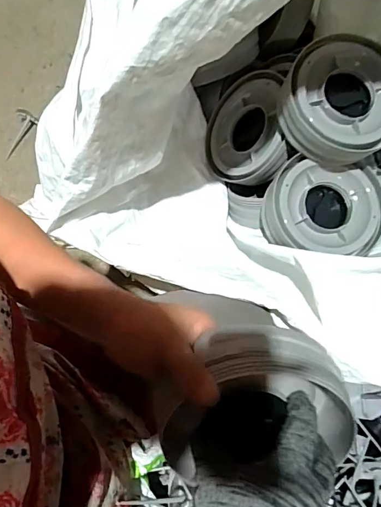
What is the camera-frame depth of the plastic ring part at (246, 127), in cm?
63.2
